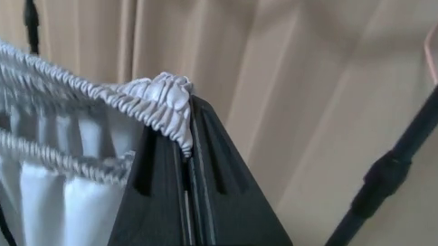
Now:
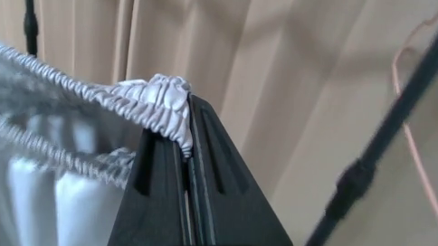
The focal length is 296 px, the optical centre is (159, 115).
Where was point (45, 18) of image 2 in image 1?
[49, 12]
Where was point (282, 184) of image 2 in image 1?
[299, 174]
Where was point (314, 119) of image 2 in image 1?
[334, 106]
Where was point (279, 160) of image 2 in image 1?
[295, 150]
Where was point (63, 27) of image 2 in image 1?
[67, 18]
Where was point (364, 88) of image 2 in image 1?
[390, 71]
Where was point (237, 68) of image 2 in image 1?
[250, 54]
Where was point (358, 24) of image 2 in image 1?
[384, 1]
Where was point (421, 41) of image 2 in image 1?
out of view
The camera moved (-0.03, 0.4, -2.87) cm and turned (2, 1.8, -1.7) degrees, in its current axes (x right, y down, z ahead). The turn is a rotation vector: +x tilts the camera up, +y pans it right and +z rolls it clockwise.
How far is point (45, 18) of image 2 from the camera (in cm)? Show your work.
Same point in image 1: (49, 12)
Lens distortion: small
Corrected for the turn = (49, 12) rotated by (-2, -1.8, 1.7) degrees = (43, 19)
Parallax in x = 43 - 45 = -2 px, too small to triangulate
Depth ≈ 83.2 cm
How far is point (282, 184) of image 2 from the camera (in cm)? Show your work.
Same point in image 1: (299, 174)
Lens distortion: small
Corrected for the turn = (299, 174) rotated by (-2, -1.8, 1.7) degrees = (287, 188)
Parallax in x = 287 - 282 = 5 px, too small to triangulate
Depth ≈ 73.4 cm
